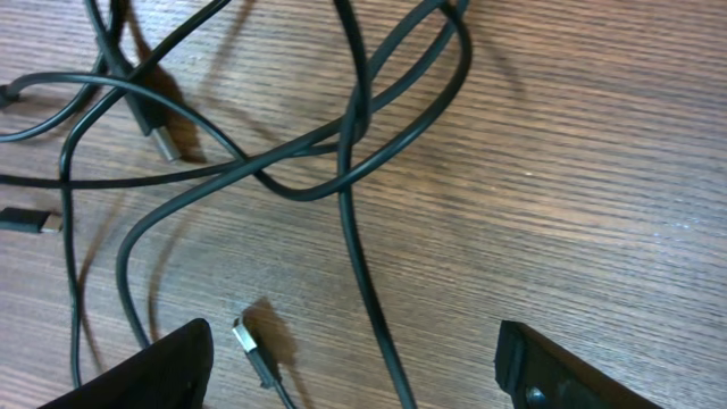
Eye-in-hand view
In this image, how far are the gripper's fingertips from the small connector @ (258,353)? Report lengths in centimeters. Answer in JSON. Answer: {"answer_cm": 7.7}
